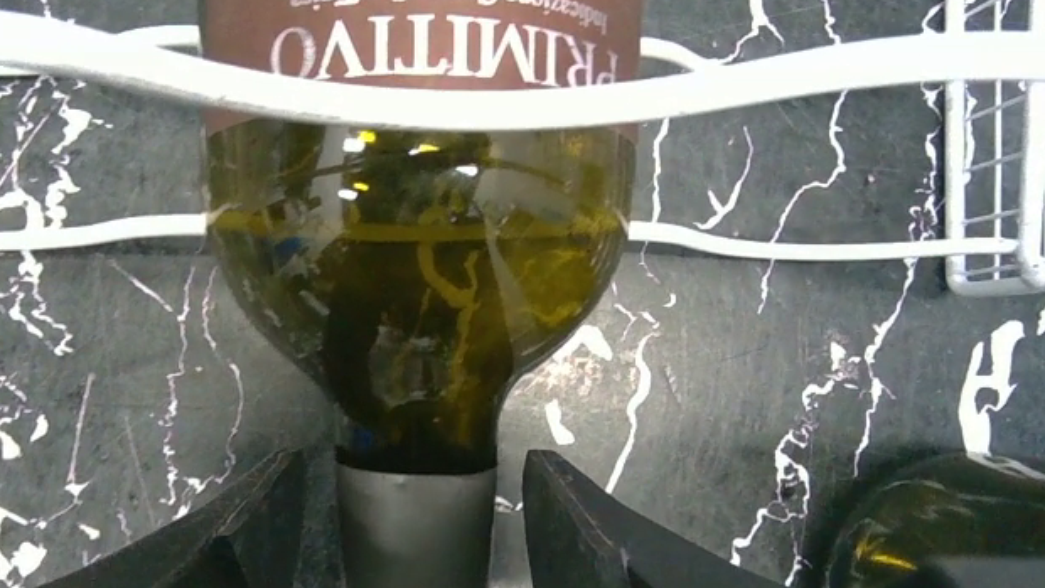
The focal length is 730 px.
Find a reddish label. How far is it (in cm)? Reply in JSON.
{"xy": [439, 24], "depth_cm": 9.2}
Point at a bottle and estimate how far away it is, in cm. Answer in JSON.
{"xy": [969, 504], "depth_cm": 15.0}
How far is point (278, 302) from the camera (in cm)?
11.5
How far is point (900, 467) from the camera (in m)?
0.185
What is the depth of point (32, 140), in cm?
16.8
